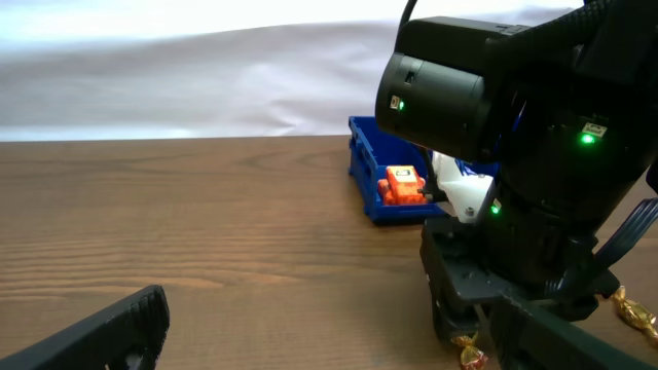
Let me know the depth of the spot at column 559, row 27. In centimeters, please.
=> 13.2cm.
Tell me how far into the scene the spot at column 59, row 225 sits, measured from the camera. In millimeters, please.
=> 383mm.
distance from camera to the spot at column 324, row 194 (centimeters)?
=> 45.4cm.
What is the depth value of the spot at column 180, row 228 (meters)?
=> 0.385m.
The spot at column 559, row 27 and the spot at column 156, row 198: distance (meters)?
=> 0.443m.
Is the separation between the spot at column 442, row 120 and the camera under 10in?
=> Yes.
